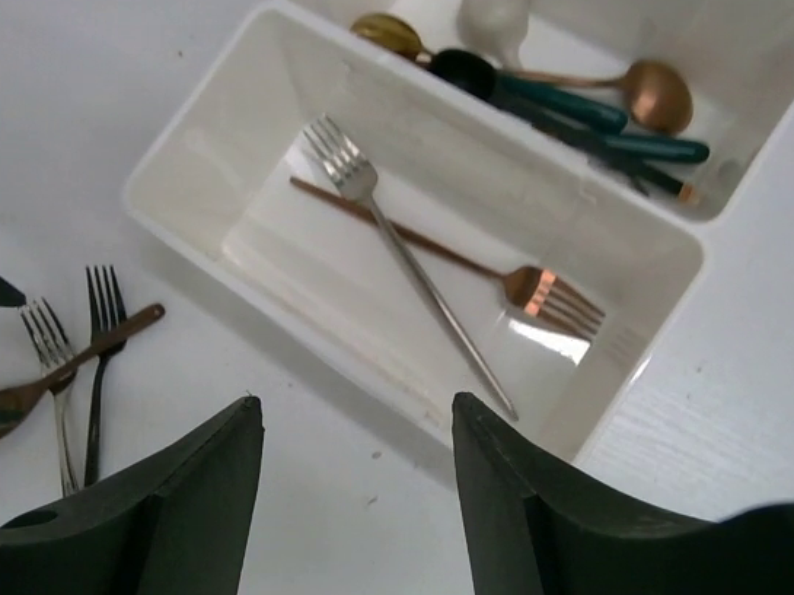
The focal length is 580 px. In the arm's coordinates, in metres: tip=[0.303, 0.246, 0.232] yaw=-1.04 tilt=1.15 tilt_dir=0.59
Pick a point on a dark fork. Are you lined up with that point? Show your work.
Dark fork: at (107, 306)
Where the gripper would land if it went straight down: (419, 454)
Error right in the image ≈ -0.210 m
Error up in the image ≈ 0.103 m
Image right, in the arm's axes = (cos(yaw), sin(yaw)) = (cos(-1.04), sin(-1.04)) = (0.506, -0.862)
Image up, in the arm's axes = (-sin(yaw), cos(yaw)) = (0.862, 0.506)
Move = error right × image right + error up × image up = -0.210 × (0.506, -0.862) + 0.103 × (0.862, 0.506) = (-0.017, 0.233) m
Target = tip + move = (0.303, 0.246) + (-0.017, 0.233) = (0.286, 0.479) m
Length of the move = √((-0.017)² + 0.233²) = 0.234 m
Lined up (within 0.02 m)? 0.234 ≥ 0.02, so no
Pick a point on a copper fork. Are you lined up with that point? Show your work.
Copper fork: at (535, 290)
Where the gripper would land if it went straight down: (419, 454)
Error right in the image ≈ 0.073 m
Error up in the image ≈ 0.091 m
Image right, in the arm's axes = (cos(yaw), sin(yaw)) = (cos(-1.04), sin(-1.04)) = (0.506, -0.862)
Image up, in the arm's axes = (-sin(yaw), cos(yaw)) = (0.862, 0.506)
Move = error right × image right + error up × image up = 0.073 × (0.506, -0.862) + 0.091 × (0.862, 0.506) = (0.115, -0.017) m
Target = tip + move = (0.303, 0.246) + (0.115, -0.017) = (0.418, 0.229) m
Length of the move = √(0.115² + (-0.017)²) = 0.116 m
Lined up (within 0.02 m)? 0.116 ≥ 0.02, so no
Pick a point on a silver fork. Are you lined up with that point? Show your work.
Silver fork: at (347, 166)
Where the gripper would land if it went straight down: (419, 454)
Error right in the image ≈ -0.039 m
Error up in the image ≈ 0.183 m
Image right, in the arm's axes = (cos(yaw), sin(yaw)) = (cos(-1.04), sin(-1.04)) = (0.506, -0.862)
Image up, in the arm's axes = (-sin(yaw), cos(yaw)) = (0.862, 0.506)
Move = error right × image right + error up × image up = -0.039 × (0.506, -0.862) + 0.183 × (0.862, 0.506) = (0.138, 0.126) m
Target = tip + move = (0.303, 0.246) + (0.138, 0.126) = (0.441, 0.372) m
Length of the move = √(0.138² + 0.126²) = 0.187 m
Lined up (within 0.02 m)? 0.187 ≥ 0.02, so no
